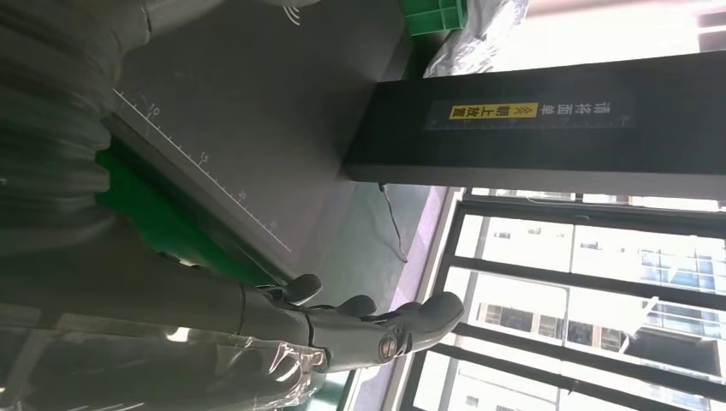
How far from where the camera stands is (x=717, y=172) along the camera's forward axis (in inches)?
9.29

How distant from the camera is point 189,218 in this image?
0.823ft
